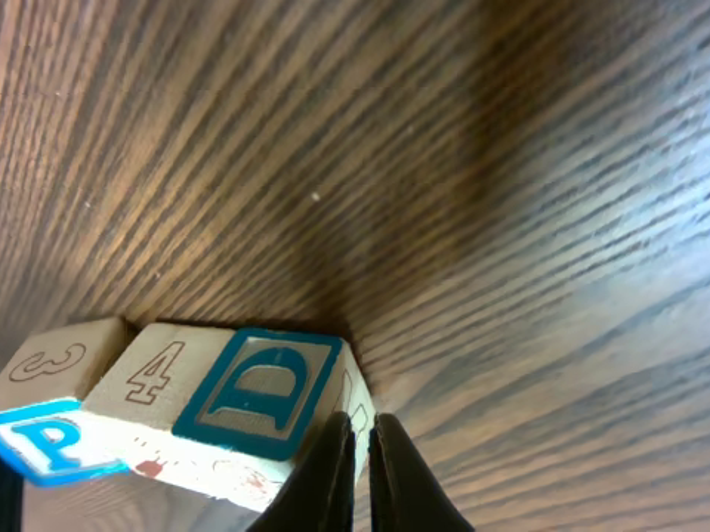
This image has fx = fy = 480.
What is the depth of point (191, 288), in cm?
11.8
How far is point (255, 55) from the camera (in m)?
0.076
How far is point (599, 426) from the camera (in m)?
0.105
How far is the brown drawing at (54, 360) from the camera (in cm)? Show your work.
Actual size ≈ 2.2 cm
Endpoints: (9, 372), (85, 353)
Apparent size = √((85 - 9)² + (372 - 353)²) = 78 px
Distance = focal length × actual size / apparent size = 480 × 2.2 / 78 = 13.5 cm
